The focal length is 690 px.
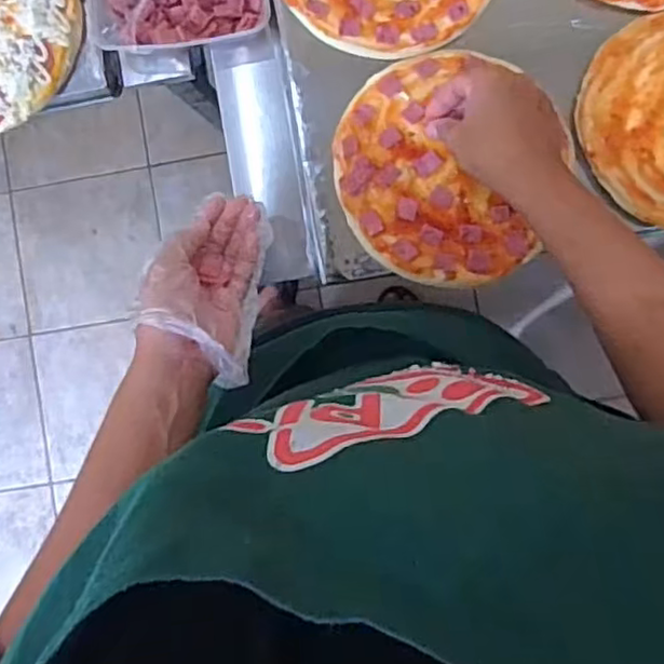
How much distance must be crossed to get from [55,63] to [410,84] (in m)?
0.322

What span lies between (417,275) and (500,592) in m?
0.410

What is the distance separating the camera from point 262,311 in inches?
51.47

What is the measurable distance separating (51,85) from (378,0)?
30.8cm

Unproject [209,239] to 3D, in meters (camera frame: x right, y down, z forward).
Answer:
(-0.098, -0.077, 0.537)

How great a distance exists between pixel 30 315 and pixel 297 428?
127.4cm

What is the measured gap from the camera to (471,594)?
8.57 inches

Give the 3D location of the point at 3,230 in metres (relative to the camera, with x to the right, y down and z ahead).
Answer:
(-0.690, -0.216, 1.373)

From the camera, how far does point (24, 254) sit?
1.385 m

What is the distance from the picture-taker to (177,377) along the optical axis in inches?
18.27

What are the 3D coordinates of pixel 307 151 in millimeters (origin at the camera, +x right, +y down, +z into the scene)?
(-24, -169, 616)

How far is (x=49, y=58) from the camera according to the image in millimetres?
564

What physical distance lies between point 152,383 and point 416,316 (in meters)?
0.215

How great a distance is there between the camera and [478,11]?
585 mm

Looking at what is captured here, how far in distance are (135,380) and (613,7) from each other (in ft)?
1.716

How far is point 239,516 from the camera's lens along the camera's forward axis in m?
0.229

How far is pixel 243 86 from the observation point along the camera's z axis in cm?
88.3

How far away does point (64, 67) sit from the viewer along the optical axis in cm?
57.3
